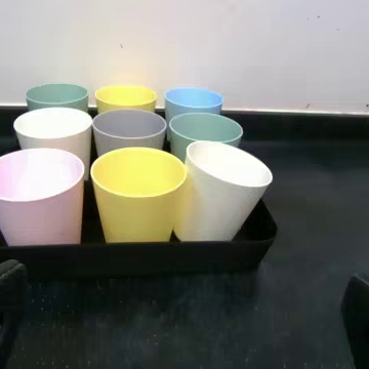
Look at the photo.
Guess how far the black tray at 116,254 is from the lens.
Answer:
0.262 metres
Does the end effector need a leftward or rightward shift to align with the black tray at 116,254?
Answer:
left
